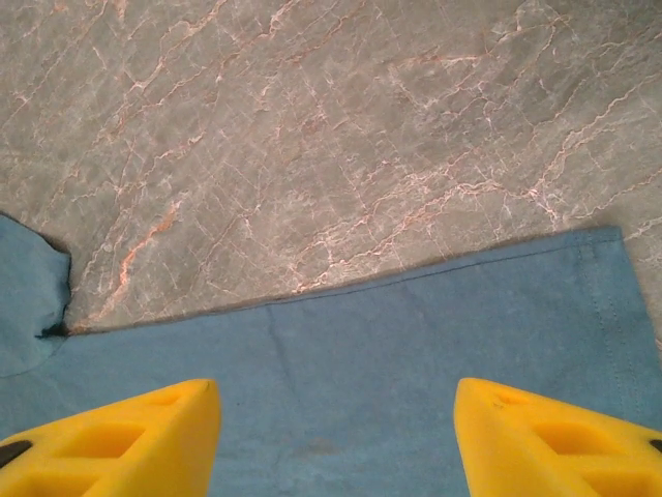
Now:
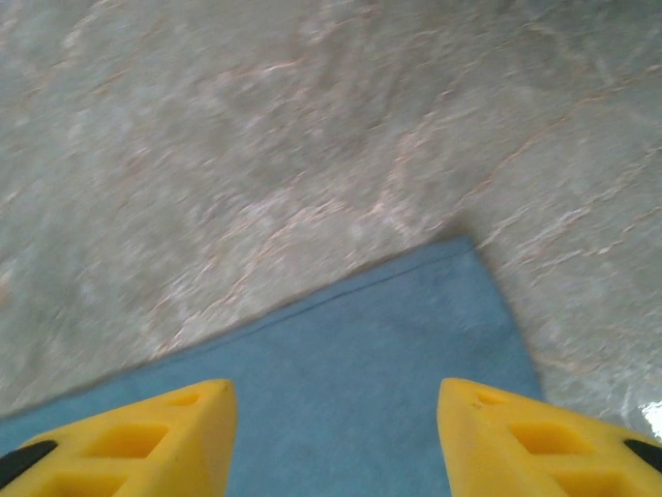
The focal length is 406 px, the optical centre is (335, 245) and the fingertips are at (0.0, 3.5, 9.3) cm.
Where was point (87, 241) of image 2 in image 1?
[255, 185]
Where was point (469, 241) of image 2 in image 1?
[615, 233]
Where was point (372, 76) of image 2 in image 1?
[551, 77]
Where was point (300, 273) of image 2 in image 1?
[448, 239]
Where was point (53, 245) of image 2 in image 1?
[224, 185]
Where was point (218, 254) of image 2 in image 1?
[373, 212]
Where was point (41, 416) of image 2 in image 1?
[181, 328]
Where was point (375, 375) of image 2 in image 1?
[501, 337]
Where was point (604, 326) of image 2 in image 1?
out of view
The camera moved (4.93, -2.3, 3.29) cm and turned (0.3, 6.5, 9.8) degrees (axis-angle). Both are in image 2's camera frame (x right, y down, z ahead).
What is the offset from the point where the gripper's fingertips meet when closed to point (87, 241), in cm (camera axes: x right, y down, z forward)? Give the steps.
Match in image 1: (255, 185)
Lens distortion: small
Without the rotation = (255, 185) rotated by (-0.3, -6.5, -9.8) degrees = (197, 204)
Disparity in x = 197 - 87 = 110 px
Pixels from centre = 197 - 335 = -138 px
Depth = (focal length * move right - pixels from centre * move ahead) / disparity = (406 * 4.93 - (-138) * 3.29) / 110 = (2001.58 - (-454.02)) / 110 = 2455.6 / 110 = 22.3 cm
Right of the camera: about -13.8 cm
Down from the camera: about -0.2 cm
From the fingertips = (right, down, depth) - fingertips = (-13.8, -0.2, 22.3) - (0.0, 3.5, 9.3) = (-13.8, -3.7, 13.0) cm
Is that point where the fingertips would close? no
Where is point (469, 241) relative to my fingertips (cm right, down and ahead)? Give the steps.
Match in image 1: (615, 233)
Lens distortion: small
Without the rotation = (615, 233) rotated by (-0.3, -6.5, -9.8) degrees = (546, 195)
Disparity in x = 546 - 469 = 77 px
Pixels from centre = 546 - 335 = 211 px
Depth = (focal length * move right - pixels from centre * move ahead) / disparity = (406 * 4.93 - 211 * 3.29) / 77 = (2001.58 - 694.19) / 77 = 1307.39 / 77 = 17.0 cm
Right of the camera = (x - centre x) * depth / focal length = (469 - 335) * 17.0 / 406 = 5.6 cm
Down from the camera = (y - centre y) * depth / focal length = (241 - 245) * 17.0 / 406 = -0.2 cm
From the fingertips = (right, down, depth) - fingertips = (5.6, -0.2, 17.0) - (0.0, 3.5, 9.3) = (5.6, -3.7, 7.7) cm
Is that point where the fingertips would close? no
